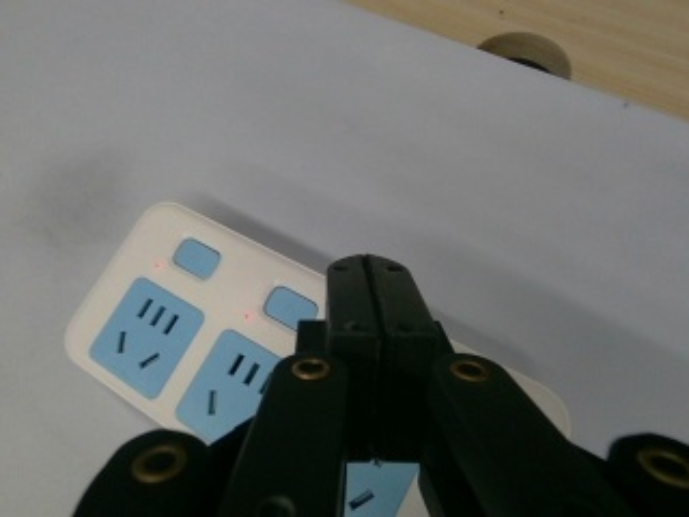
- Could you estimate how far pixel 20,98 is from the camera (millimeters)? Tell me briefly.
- Roughly 250 mm.
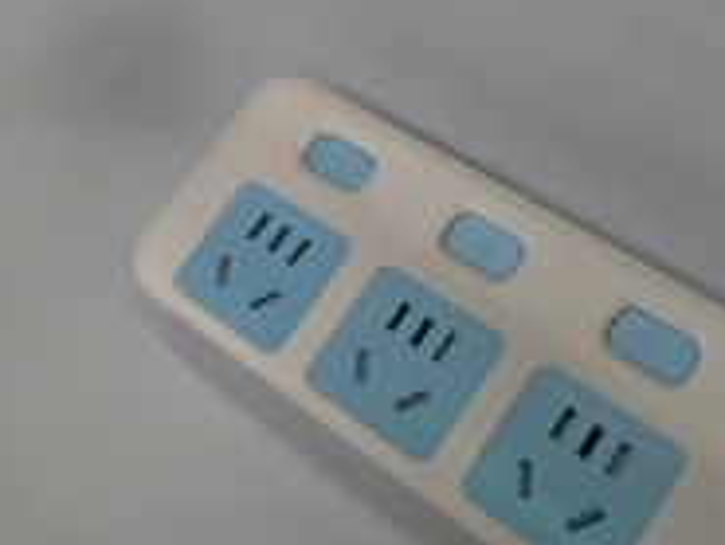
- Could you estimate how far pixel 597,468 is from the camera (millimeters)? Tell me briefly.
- Roughly 186 mm.
